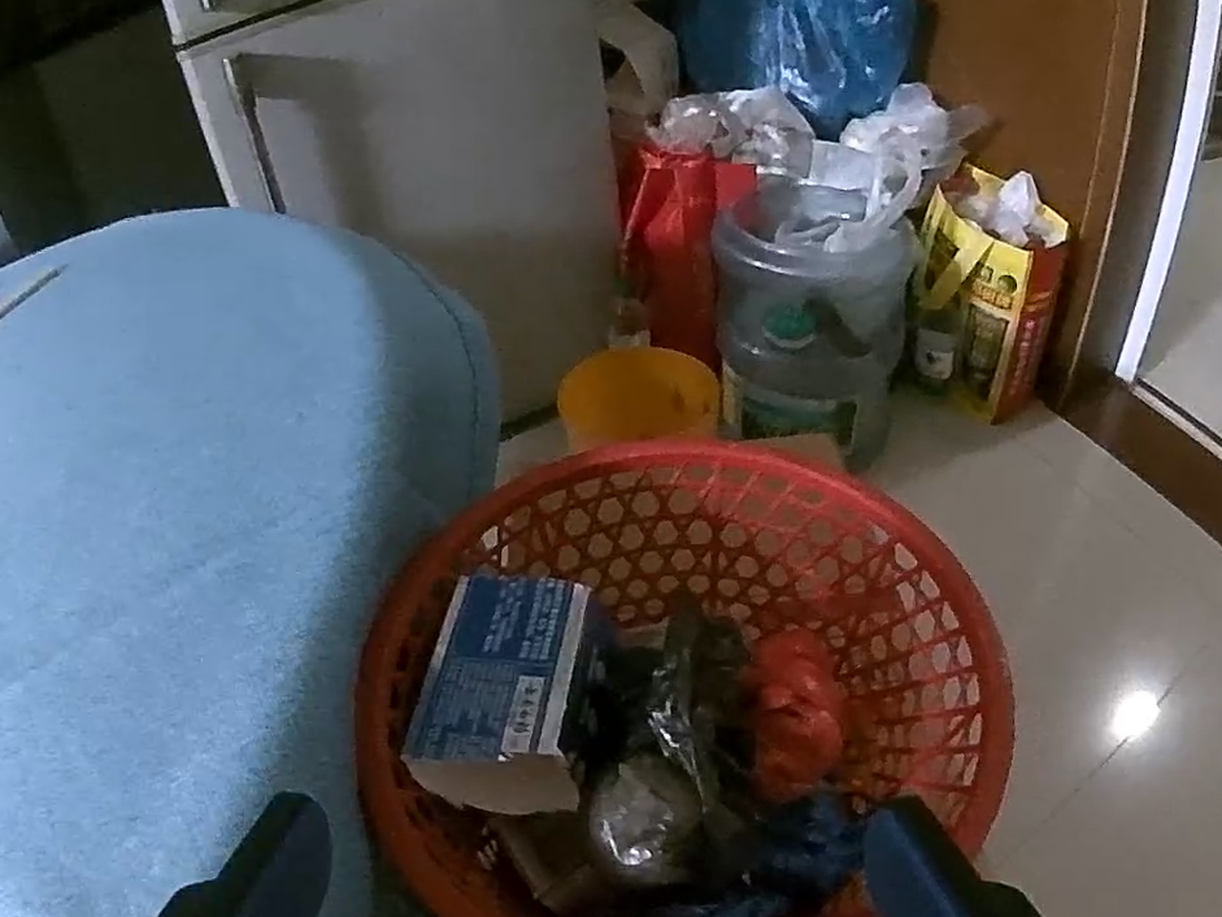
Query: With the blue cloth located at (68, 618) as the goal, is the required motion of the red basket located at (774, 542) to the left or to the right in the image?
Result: left
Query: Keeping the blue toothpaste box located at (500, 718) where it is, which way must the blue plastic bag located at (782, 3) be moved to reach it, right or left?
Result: left
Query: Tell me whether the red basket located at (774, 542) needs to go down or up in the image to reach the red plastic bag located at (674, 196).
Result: up
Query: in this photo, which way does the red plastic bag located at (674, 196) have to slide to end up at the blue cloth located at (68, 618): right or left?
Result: left
